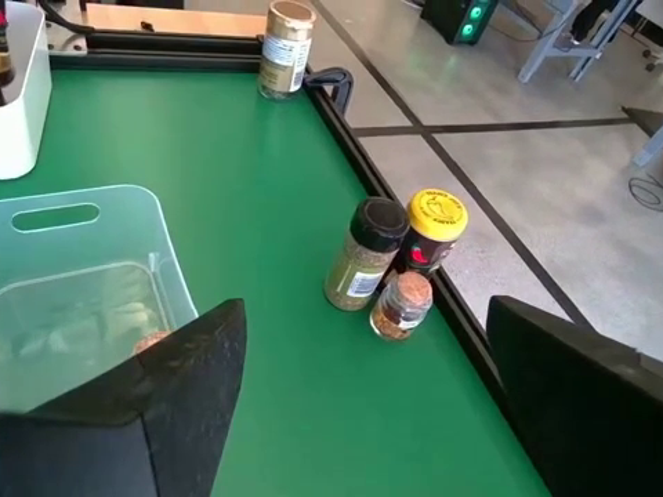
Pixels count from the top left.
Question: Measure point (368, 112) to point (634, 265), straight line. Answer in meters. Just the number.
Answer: 1.490

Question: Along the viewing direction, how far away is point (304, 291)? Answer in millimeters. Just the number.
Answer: 420

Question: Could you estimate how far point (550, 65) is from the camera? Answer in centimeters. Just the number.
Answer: 360.5

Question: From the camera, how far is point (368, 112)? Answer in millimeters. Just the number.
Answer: 2388

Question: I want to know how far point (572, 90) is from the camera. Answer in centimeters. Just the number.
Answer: 337.6

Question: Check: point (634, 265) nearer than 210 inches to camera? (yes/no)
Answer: Yes.

